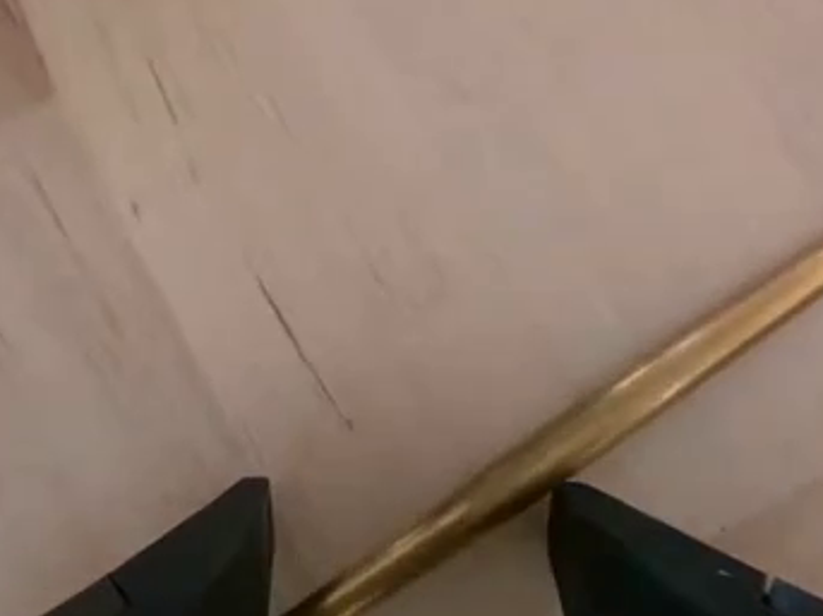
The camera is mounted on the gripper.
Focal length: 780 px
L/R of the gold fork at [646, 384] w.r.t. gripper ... right
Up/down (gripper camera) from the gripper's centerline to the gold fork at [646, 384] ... up
